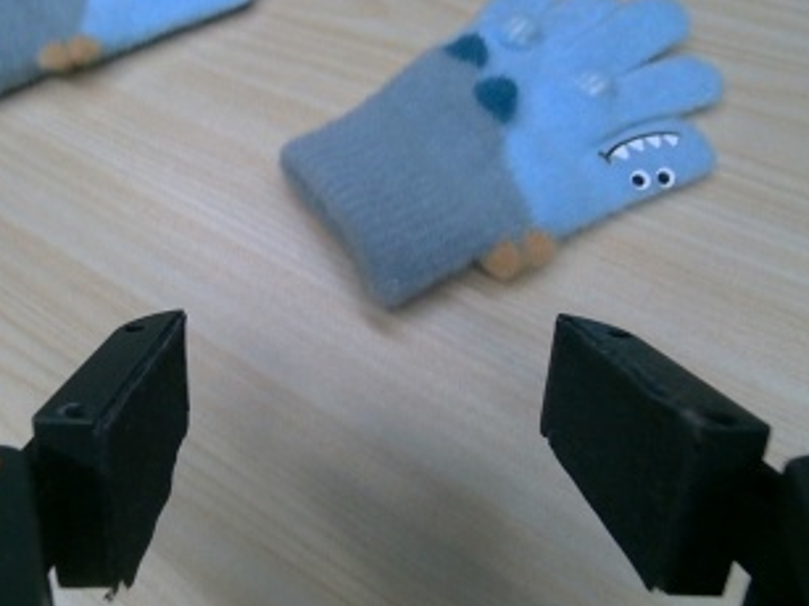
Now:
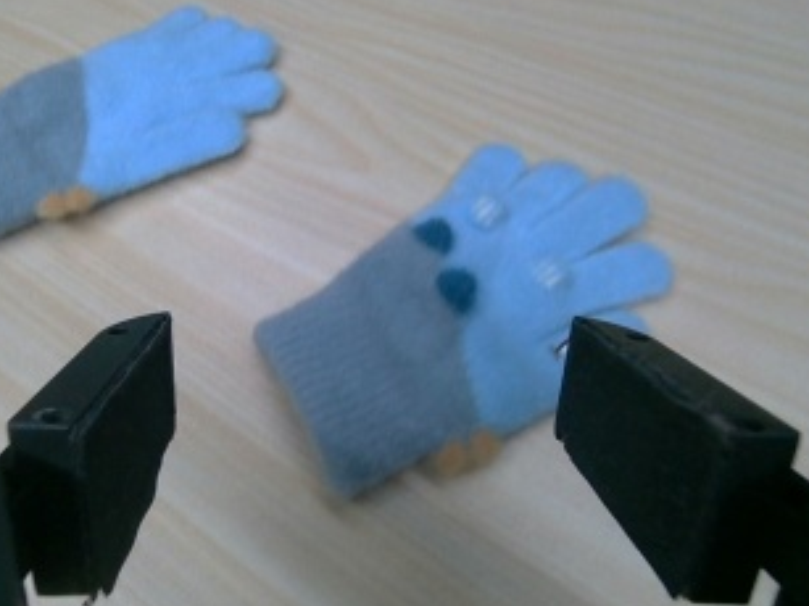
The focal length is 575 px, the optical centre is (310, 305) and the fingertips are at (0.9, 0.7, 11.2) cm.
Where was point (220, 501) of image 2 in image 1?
[253, 326]
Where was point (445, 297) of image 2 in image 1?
[484, 106]
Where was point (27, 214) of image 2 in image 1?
[28, 65]
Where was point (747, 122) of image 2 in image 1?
out of view
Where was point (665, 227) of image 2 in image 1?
[709, 47]
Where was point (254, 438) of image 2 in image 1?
[285, 264]
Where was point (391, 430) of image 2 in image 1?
[439, 228]
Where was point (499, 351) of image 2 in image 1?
[546, 157]
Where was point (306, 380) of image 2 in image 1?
[343, 184]
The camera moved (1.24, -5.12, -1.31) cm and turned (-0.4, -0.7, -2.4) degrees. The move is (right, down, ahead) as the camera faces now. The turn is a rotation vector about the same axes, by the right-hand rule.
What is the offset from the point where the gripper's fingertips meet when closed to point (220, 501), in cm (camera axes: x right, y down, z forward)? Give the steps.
Same point in image 1: (253, 326)
Lens distortion: small
Without the rotation = (253, 326) rotated by (0.4, 0.7, 2.4) degrees = (259, 320)
Shift in y = 320 - 501 = -181 px
Pixels from centre = 320 - 305 = 15 px
Depth = (focal length · move down - pixels from centre · move ahead) / shift = (575 · (-5.12) - 15 · (-1.31)) / (-181) = (-2944 - (-19.65)) / (-181) = -2924.35 / (-181) = 16.2 cm
Right of the camera = (x - centre x) · depth / focal length = (220 - 310) · 16.2 / 575 = -2.5 cm
Down from the camera = (y - centre y) · depth / focal length = (501 - 305) · 16.2 / 575 = 5.5 cm
Offset = (right, down, depth) - fingertips = (-2.5, 5.5, 16.2) - (0.9, 0.7, 11.2) = (-3.4, 4.8, 5.0) cm
If I closed now, would that point be between the fingertips? no
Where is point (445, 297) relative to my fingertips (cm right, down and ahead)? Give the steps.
Same point in image 1: (484, 106)
Lens distortion: small
Without the rotation = (484, 106) rotated by (0.4, 0.7, 2.4) degrees = (500, 108)
Shift in y = 108 - 297 = -189 px
Pixels from centre = 108 - 305 = -197 px
Depth = (focal length · move down - pixels from centre · move ahead) / shift = (575 · (-5.12) - (-197) · (-1.31)) / (-189) = (-2944 - 258.07) / (-189) = -3202.07 / (-189) = 16.9 cm
Right of the camera = (x - centre x) · depth / focal length = (445 - 310) · 16.9 / 575 = 4.0 cm
Down from the camera = (y - centre y) · depth / focal length = (297 - 305) · 16.9 / 575 = -0.2 cm
Offset = (right, down, depth) - fingertips = (4.0, -0.2, 16.9) - (0.9, 0.7, 11.2) = (3.1, -0.9, 5.7) cm
If I closed now, would that point be between the fingertips? no
